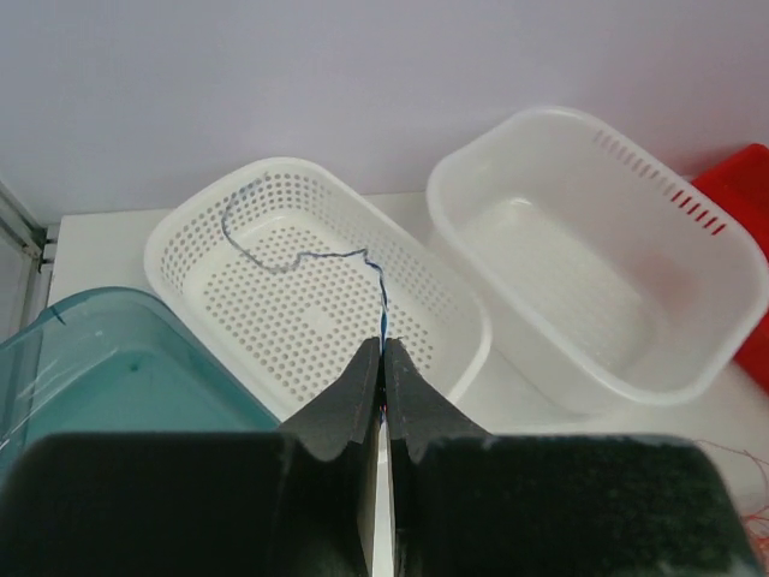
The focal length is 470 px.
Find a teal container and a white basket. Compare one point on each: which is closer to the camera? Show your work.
Teal container: pixel (108, 363), depth ≈ 52.7 cm
White basket: pixel (623, 289), depth ≈ 63.2 cm
Compare the depths: 52.7 < 63.2
Closer: teal container
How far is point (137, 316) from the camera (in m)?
0.51
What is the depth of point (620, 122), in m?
0.63
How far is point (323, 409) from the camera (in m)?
0.09
